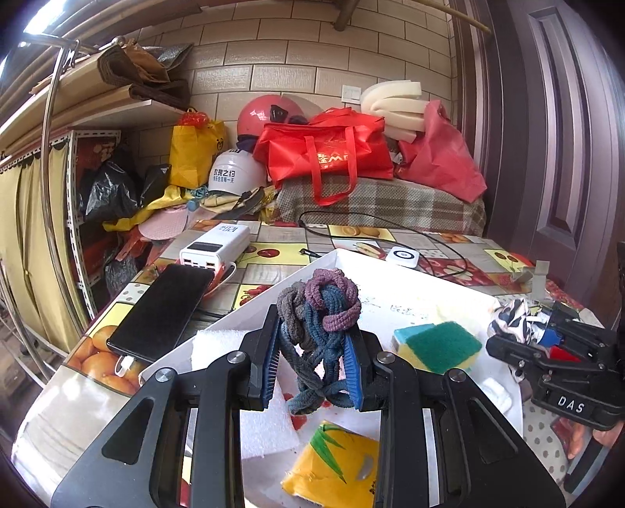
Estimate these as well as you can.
Along the viewing direction, how far away is point column 312, row 217? Answer: around 69.7 centimeters
Depth to point column 484, row 357, please. Answer: around 19.1 centimeters
At what distance from the camera does point column 228, row 376 appear? Answer: around 6.6 centimeters
Does point column 329, row 258 or point column 315, row 81 sit farther from the camera? Answer: point column 315, row 81
